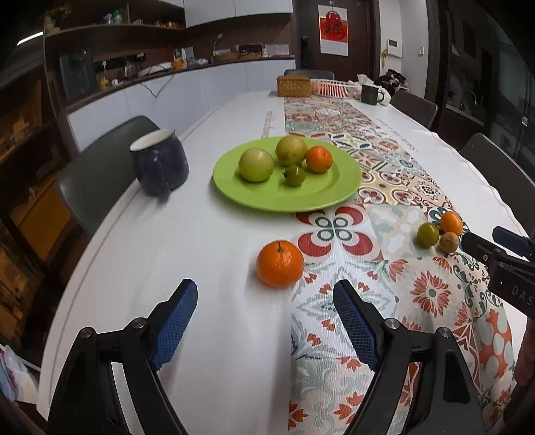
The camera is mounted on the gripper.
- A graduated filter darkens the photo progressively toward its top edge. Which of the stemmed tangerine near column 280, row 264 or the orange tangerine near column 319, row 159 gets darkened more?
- the orange tangerine
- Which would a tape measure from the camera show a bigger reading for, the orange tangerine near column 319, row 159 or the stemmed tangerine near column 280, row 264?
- the orange tangerine
